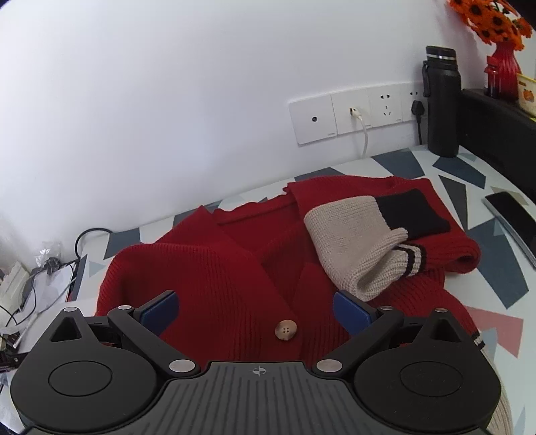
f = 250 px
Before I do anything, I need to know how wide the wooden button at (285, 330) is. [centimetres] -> about 2.3 cm
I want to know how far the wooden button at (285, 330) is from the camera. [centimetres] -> about 23.4 cm
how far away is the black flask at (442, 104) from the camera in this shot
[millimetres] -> about 333 mm
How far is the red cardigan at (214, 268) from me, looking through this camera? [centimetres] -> about 30.6 cm
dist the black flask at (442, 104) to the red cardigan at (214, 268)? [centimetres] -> about 50.1 cm
